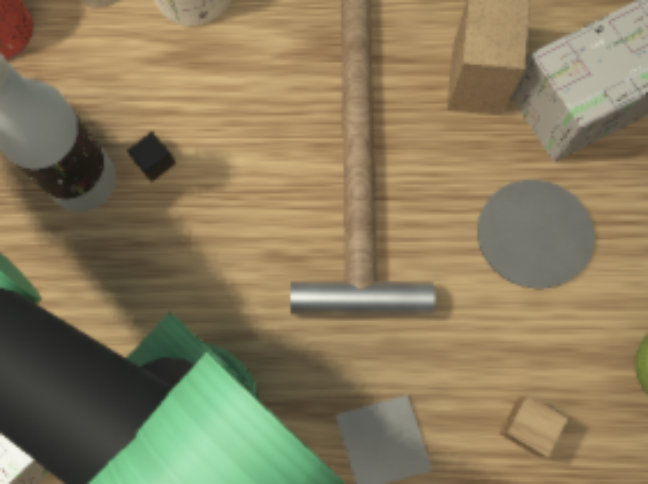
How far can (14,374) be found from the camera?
32.1cm

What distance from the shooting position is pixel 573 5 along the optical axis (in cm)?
73.2

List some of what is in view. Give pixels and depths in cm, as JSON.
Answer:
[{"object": "block", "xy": [151, 157], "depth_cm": 67.1}, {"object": "bottle", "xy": [35, 130], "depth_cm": 53.8}]

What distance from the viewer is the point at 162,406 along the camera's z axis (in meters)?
0.297

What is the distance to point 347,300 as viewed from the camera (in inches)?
25.37

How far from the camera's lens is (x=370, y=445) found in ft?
2.098

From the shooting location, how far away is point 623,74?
63.3cm
